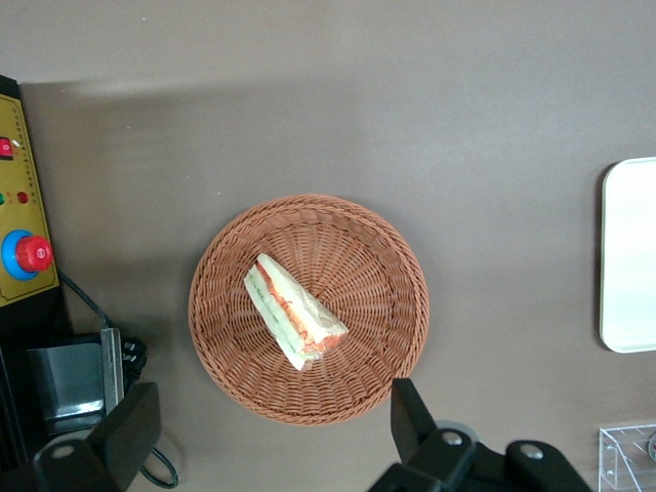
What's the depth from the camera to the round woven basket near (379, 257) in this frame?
It's 50.7 cm away.
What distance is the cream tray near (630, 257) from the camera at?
The camera is 53.4 cm from the cream tray near (630, 257).
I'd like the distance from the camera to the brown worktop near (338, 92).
The depth is 49.4 cm.
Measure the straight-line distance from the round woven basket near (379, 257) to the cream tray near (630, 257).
Somewhere around 34.4 cm.
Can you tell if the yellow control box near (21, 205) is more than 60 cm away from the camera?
Nope
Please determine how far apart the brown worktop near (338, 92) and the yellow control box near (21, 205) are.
~38.4 cm
